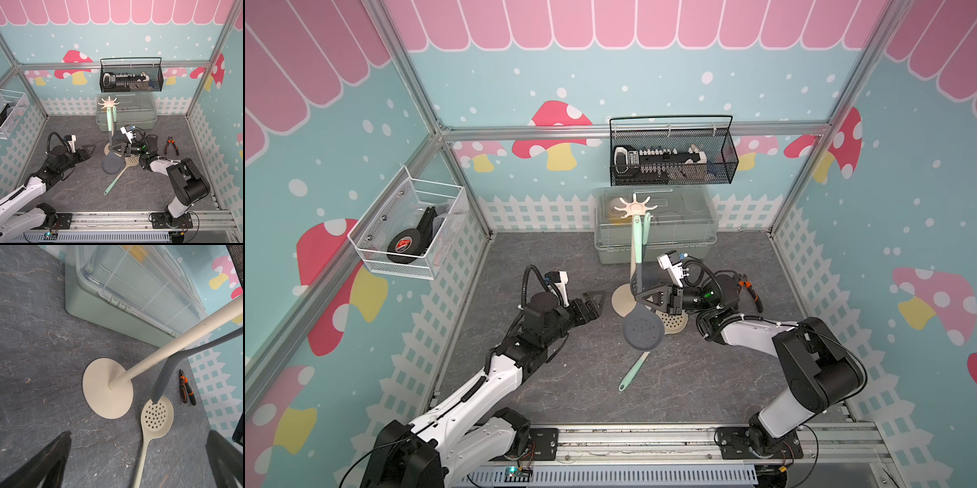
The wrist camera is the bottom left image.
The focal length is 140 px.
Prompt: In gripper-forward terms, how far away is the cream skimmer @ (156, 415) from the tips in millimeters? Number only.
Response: 210

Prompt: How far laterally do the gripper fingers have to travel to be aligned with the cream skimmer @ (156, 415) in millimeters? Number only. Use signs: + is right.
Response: +50

